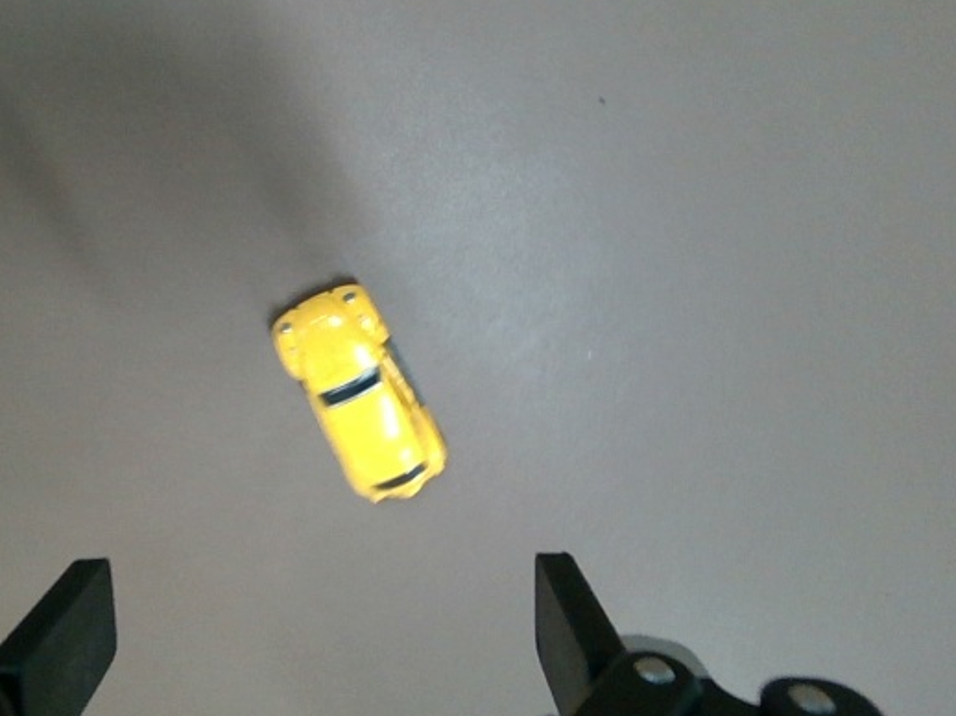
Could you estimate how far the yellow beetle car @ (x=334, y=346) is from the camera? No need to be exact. 30 cm.
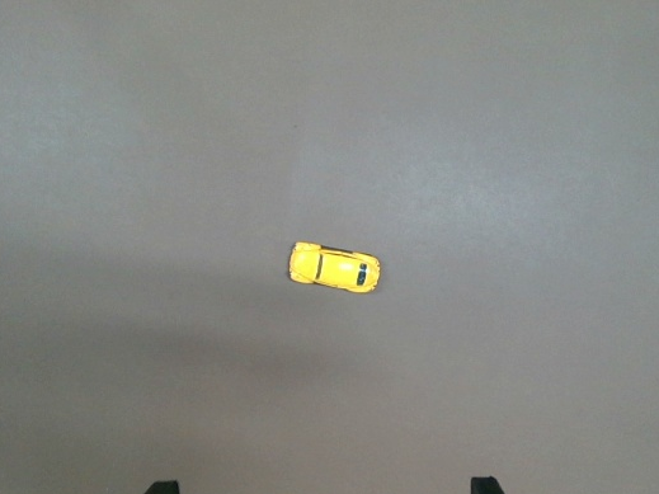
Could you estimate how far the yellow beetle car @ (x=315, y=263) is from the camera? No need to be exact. 57 cm.
